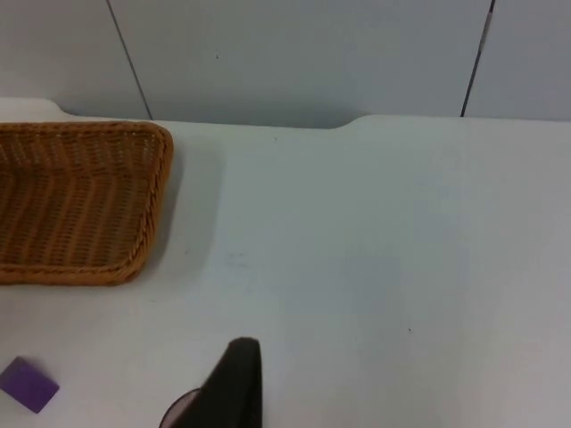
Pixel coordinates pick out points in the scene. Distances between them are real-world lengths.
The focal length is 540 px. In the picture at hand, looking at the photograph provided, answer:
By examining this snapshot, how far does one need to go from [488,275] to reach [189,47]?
0.42 meters

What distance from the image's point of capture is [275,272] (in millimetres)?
557

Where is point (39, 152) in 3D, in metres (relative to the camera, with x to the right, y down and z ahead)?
(-0.281, -0.088, 0.629)

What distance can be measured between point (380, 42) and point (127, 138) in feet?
0.98

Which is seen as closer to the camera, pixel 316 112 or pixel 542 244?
pixel 542 244

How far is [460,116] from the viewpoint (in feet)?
2.21

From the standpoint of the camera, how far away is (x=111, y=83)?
706 millimetres

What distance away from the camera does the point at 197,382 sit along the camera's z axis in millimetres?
492

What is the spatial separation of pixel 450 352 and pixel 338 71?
34.2 cm

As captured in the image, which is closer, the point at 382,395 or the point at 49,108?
the point at 382,395

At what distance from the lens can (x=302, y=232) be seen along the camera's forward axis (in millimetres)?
586

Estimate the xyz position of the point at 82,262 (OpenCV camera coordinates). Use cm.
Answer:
(-21.1, 3.5, 57.2)

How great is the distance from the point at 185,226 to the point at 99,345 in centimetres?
15.4

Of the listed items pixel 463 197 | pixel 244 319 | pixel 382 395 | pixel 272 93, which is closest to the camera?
pixel 382 395

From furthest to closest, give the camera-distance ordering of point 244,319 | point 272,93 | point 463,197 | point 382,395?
point 272,93 → point 463,197 → point 244,319 → point 382,395

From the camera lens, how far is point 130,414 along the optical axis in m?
0.48

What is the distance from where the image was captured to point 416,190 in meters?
0.61

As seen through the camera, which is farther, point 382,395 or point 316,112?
point 316,112

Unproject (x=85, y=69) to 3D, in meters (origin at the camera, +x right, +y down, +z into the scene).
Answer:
(-0.251, -0.203, 0.691)

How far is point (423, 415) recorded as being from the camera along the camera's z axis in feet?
1.51

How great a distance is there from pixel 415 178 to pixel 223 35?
0.891 feet

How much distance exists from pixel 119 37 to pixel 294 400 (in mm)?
456

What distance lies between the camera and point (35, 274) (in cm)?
52.5
